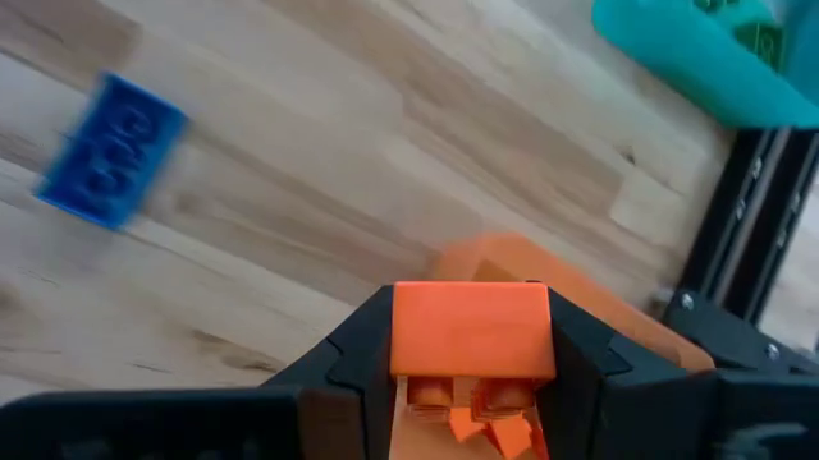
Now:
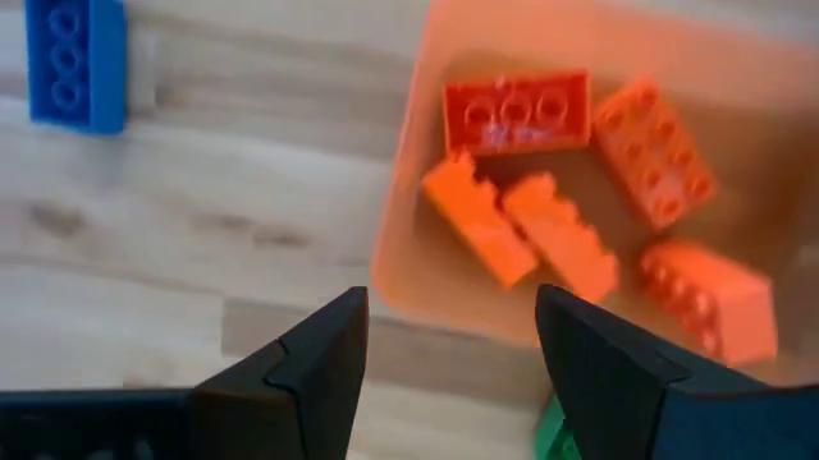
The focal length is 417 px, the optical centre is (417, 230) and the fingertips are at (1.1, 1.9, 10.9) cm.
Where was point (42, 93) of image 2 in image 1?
[65, 174]
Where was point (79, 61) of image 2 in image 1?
[122, 158]
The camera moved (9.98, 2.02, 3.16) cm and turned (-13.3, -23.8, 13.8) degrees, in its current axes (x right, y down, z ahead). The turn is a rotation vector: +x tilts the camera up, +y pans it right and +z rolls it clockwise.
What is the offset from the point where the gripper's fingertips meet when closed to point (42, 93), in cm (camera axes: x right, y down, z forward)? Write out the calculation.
Match in image 1: (65, 174)
Lens distortion: small
With the camera's turn undone = (65, 174) rotated by (13.3, 23.8, -13.8) degrees = (275, 147)
Disparity in x = 275 - 42 = 233 px
Pixels from centre = 275 - 417 = -142 px
Depth = (focal length · move right - pixels from centre · move ahead) / disparity = (417 · 9.98 - (-142) · 3.16) / 233 = (4161.66 - (-448.72)) / 233 = 4610.38 / 233 = 19.8 cm
Right of the camera ≈ -18.1 cm
Down from the camera ≈ -6.6 cm
From the fingertips = (right, down, depth) - fingertips = (-18.1, -6.6, 19.8) - (1.1, 1.9, 10.9) = (-19.2, -8.5, 8.9) cm
Between the fingers? no
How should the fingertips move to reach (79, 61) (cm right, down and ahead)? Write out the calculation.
Match in image 1: (122, 158)
Lens distortion: small
With the camera's turn undone = (122, 158) rotated by (13.3, 23.8, -13.8) degrees = (307, 121)
Disparity in x = 307 - 79 = 228 px
Pixels from centre = 307 - 417 = -110 px
Depth = (focal length · move right - pixels from centre · move ahead) / disparity = (417 · 9.98 - (-110) · 3.16) / 228 = (4161.66 - (-347.6)) / 228 = 4509.26 / 228 = 19.8 cm
Right of the camera ≈ -16.3 cm
Down from the camera ≈ -8.2 cm
From the fingertips = (right, down, depth) - fingertips = (-16.3, -8.2, 19.8) - (1.1, 1.9, 10.9) = (-17.4, -10.1, 8.9) cm
Between the fingers? no
